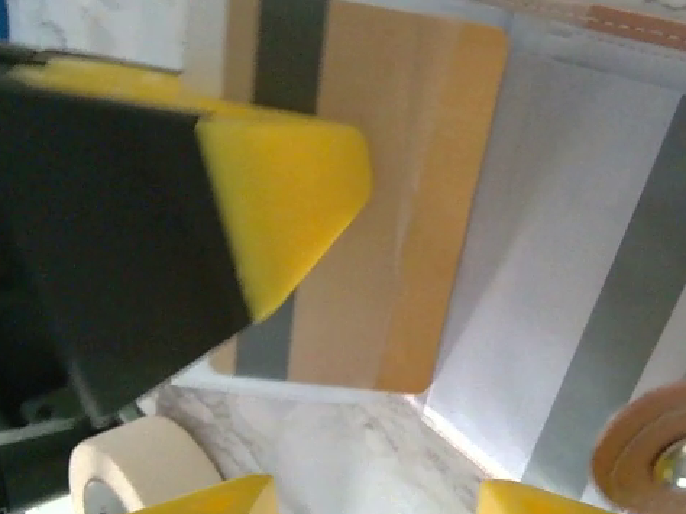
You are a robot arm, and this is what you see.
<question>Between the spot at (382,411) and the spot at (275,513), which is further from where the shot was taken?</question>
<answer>the spot at (382,411)</answer>
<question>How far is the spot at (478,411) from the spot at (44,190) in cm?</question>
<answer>10.5 cm</answer>
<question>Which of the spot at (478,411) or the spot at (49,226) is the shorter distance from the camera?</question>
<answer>the spot at (49,226)</answer>
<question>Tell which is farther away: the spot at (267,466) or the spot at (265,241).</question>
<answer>the spot at (267,466)</answer>
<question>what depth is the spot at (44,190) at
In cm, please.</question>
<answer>8.3 cm</answer>
